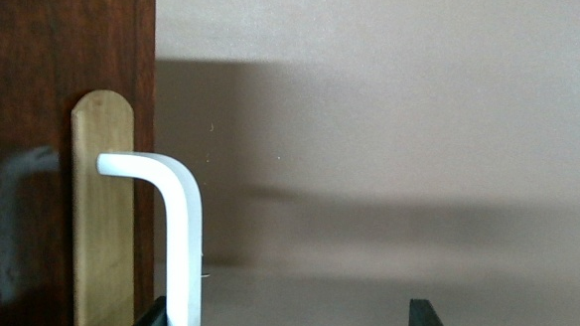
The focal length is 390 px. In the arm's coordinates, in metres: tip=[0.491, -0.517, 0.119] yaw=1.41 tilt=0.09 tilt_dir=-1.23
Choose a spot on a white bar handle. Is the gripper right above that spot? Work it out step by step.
White bar handle: pixel (162, 171)
Where the gripper would land: (320, 220)
Offset right in the picture ≈ -0.038 m
Offset up in the picture ≈ 0.064 m
Picture right, in the arm's axes = (cos(yaw), sin(yaw)) = (cos(1.41), sin(1.41)) = (0.160, 0.987)
Picture up, in the arm's axes = (-sin(yaw), cos(yaw)) = (-0.987, 0.160)
Move = offset right · picture right + offset up · picture up = -0.038 · (0.160, 0.987) + 0.064 · (-0.987, 0.160) = (-0.069, -0.027) m
New position = tip + move = (0.491, -0.517) + (-0.069, -0.027) = (0.422, -0.544) m
Length of the move = √((-0.069)² + (-0.027)²) = 0.074 m
Lined up (within 0.02 m)? 0.074 ≥ 0.02, so no
